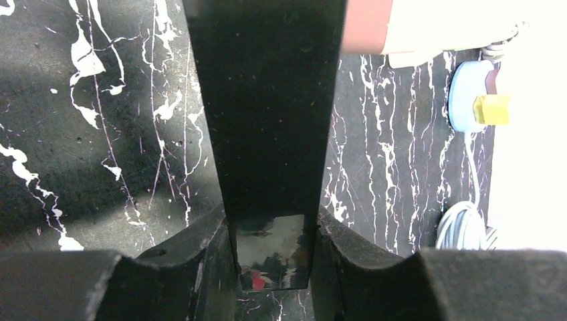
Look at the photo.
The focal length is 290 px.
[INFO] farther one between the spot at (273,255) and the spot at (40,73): The spot at (40,73)
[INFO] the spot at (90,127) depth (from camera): 16 centimeters
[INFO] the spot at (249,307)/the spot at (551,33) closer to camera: The spot at (249,307)
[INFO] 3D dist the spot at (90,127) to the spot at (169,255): 12 centimeters
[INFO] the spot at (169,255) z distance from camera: 7 centimeters
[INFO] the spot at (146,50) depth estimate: 17 centimeters
